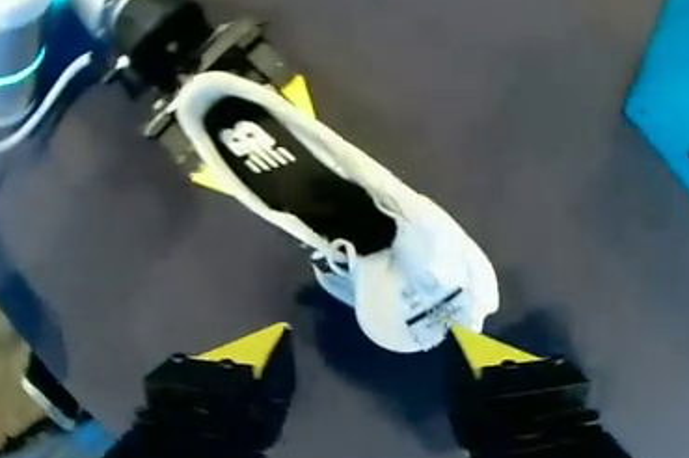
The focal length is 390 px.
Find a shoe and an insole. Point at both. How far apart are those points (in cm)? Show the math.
Shoe: pixel (315, 181), depth ~ 30.2 cm
Insole: pixel (261, 153), depth ~ 30.3 cm
Difference across the image ~ 4.9 cm
Depth difference = 30.3 - 30.2 = 0.1 cm
Distance = sqrt(difference across the image**2 + depth difference**2) = sqrt(4.9**2 + 0.1**2) = 4.9 cm
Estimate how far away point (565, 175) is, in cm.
35.8
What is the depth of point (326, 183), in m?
0.300
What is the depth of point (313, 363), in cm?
33.4
